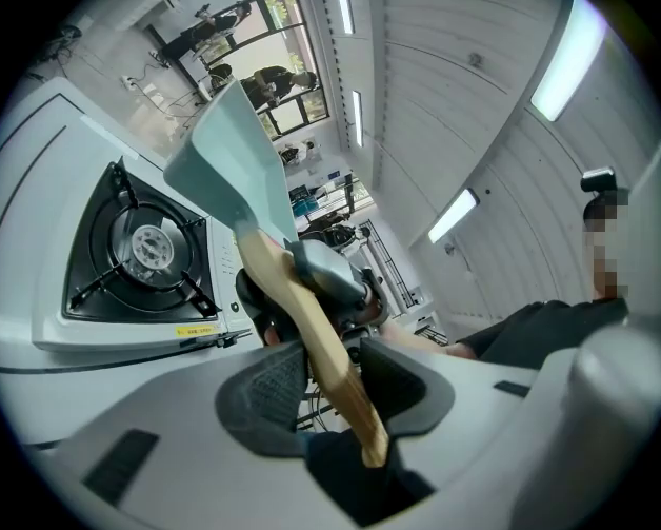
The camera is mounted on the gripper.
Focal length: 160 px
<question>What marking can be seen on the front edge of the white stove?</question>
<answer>A small yellow label</answer>
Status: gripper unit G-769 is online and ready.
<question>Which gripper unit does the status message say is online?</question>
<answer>G-769</answer>
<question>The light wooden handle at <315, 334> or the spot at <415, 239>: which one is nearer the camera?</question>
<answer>The light wooden handle at <315, 334></answer>
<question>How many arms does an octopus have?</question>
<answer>An octopus has eight arms.</answer>
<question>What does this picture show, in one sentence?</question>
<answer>It shows a gripper holding a light blue-green pan with a wooden handle beside a white gas stove in a bright indoor room.</answer>
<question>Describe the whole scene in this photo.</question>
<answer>A gripper with dark pads holds a pale blue-green pan by its wooden handle, next to a white gas stove with a black burner area. A person in a dark top is at the right, and other people are near large windows in the background. The room has a pale ceiling with bright strip lights, and the view is tilted sideways through a wide-angle lens.</answer>
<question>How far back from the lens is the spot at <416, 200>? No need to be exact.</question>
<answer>2.7 meters</answer>
